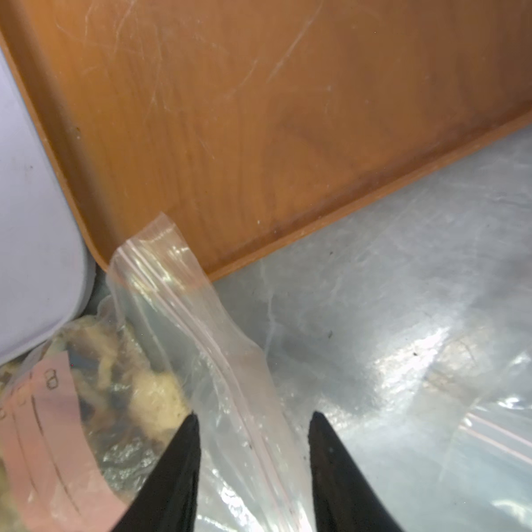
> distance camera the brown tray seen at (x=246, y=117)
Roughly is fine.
Roughly 12 centimetres
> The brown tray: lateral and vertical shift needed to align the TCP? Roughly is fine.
Left by 0 centimetres and up by 8 centimetres
